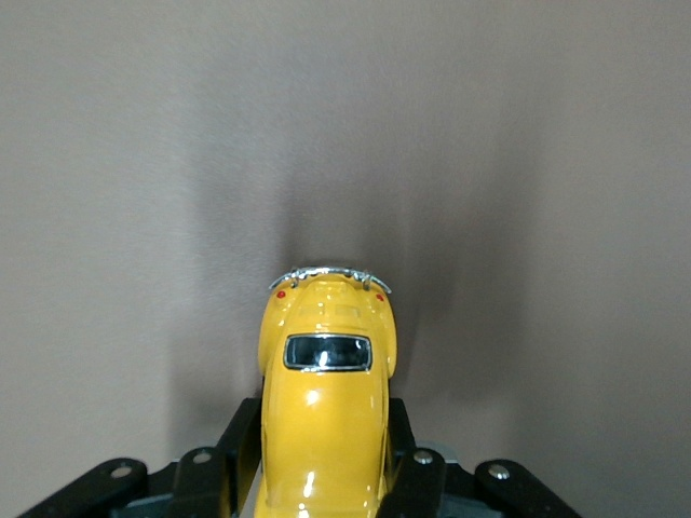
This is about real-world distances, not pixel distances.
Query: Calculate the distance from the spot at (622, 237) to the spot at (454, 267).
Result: 2.9 in
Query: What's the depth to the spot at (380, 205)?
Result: 6.5 in
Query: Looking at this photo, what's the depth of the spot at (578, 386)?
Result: 7.0 in
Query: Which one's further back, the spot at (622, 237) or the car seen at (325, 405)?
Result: the spot at (622, 237)
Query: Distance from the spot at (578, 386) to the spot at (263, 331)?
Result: 5.3 in
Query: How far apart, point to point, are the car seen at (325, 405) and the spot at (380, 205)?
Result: 3.1 in
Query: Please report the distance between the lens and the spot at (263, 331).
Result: 5.5 in
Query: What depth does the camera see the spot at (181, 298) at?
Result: 6.3 in
